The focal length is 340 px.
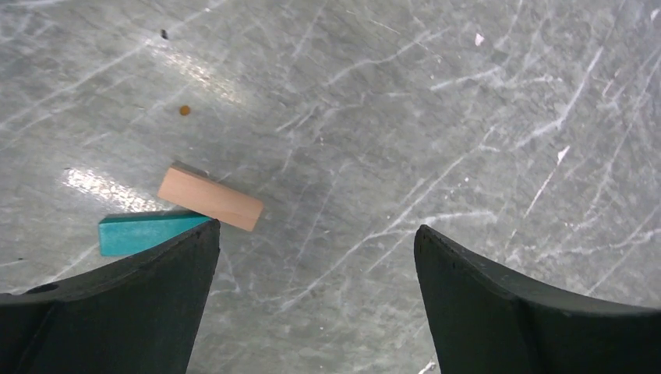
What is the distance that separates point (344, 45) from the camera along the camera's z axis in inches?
10.93

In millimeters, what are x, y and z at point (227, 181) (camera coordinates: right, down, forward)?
(-81, -6, 269)

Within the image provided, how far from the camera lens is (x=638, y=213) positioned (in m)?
0.457

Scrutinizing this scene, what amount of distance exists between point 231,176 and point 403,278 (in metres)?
0.201

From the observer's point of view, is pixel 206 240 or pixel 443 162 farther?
pixel 443 162

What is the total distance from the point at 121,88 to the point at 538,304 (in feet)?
0.876

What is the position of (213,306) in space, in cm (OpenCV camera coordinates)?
(-10.0, 10.1, 28.7)

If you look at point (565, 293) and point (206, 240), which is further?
point (206, 240)

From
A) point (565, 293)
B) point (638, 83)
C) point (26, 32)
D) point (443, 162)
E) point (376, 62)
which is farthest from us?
point (638, 83)

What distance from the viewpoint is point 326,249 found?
0.311 meters

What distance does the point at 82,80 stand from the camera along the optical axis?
22.5 centimetres

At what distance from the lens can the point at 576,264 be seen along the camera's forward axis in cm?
43.6

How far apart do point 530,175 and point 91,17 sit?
0.426m

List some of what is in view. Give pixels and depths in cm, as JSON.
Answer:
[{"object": "teal block", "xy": [144, 233], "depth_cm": 24.6}, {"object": "tan block", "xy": [209, 198], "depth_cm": 25.4}]

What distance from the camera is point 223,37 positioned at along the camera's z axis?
9.72 inches

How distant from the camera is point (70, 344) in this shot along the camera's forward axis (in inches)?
2.52

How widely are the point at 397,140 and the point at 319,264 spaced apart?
0.443ft

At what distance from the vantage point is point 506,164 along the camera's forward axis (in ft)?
1.185
